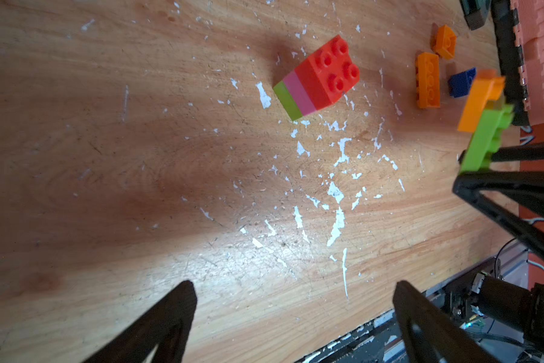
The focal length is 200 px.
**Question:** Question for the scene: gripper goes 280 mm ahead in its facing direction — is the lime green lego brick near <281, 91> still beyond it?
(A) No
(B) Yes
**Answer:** A

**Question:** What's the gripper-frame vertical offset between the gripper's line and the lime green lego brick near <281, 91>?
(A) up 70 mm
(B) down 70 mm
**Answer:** A

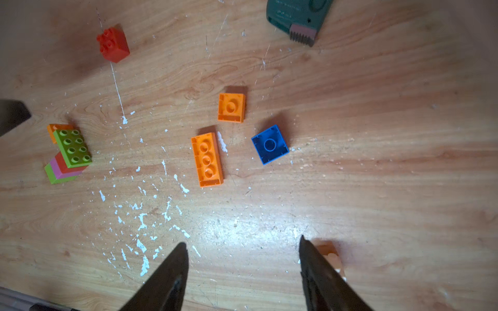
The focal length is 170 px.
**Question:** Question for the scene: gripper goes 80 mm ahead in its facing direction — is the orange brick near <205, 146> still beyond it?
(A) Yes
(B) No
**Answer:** A

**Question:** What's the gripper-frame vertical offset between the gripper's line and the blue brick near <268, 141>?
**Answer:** up 10 mm

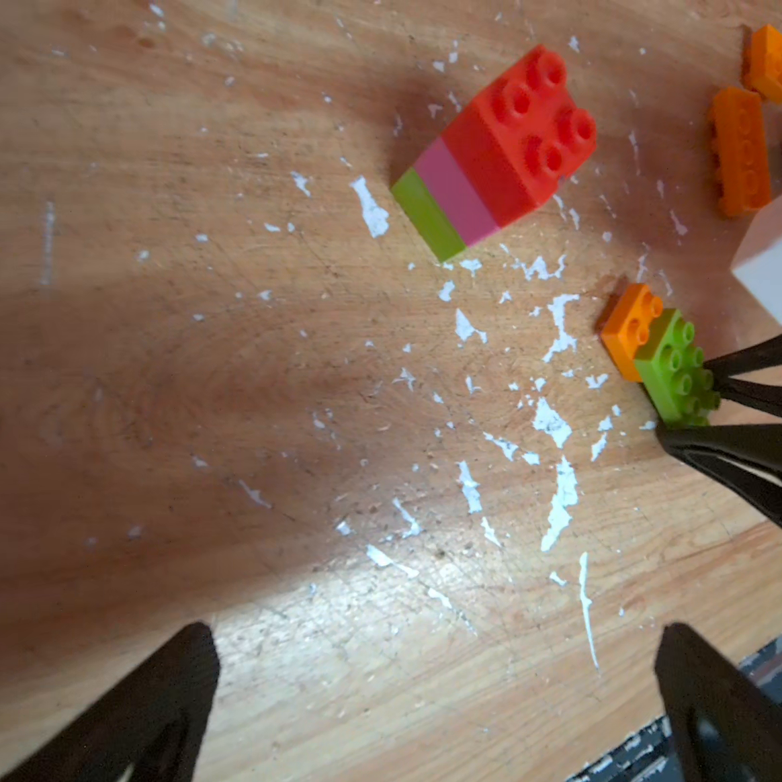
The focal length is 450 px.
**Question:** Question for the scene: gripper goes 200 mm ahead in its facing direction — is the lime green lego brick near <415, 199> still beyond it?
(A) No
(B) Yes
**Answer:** A

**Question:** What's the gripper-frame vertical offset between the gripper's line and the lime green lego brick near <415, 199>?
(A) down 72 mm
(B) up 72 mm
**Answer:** B

